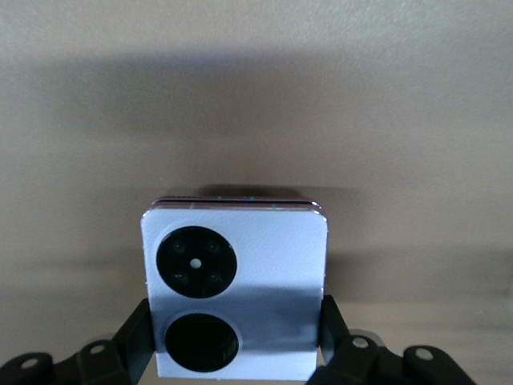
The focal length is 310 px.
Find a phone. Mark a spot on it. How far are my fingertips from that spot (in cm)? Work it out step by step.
Where the fingertips would meet: at (237, 306), depth ≈ 16.4 cm
Phone: at (236, 265), depth ≈ 12.0 cm
Forward = object depth - fingertip depth = 12.0 - 16.4 = -4.4 cm
Right of the fingertips ≈ 0.2 cm
Down from the fingertips ≈ -3.2 cm
Total distance = √(forward² + right² + down²) = √((-4.4)² + 0.2² + (-3.2)²) = 5.4 cm
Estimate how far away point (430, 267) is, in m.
0.153
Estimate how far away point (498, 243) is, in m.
0.145
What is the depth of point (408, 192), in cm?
13.8
